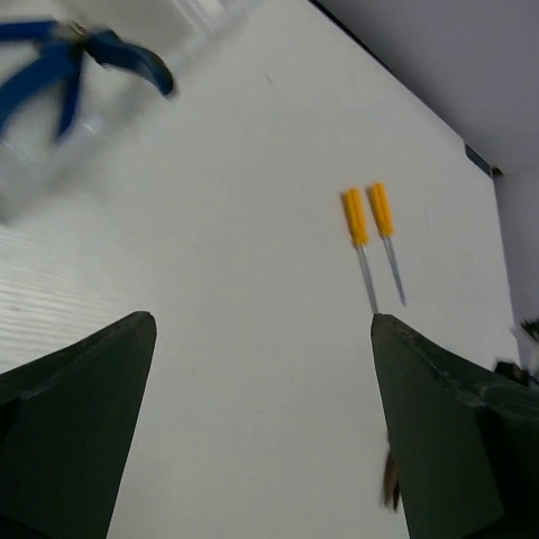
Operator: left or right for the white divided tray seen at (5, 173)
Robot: left
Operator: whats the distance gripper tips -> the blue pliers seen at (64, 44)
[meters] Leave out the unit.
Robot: 0.261
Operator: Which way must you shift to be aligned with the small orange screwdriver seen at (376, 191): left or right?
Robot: right
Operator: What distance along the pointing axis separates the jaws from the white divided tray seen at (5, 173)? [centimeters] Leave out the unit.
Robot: 12.2
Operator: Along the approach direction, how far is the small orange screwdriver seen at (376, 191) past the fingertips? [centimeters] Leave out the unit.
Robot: 35.0
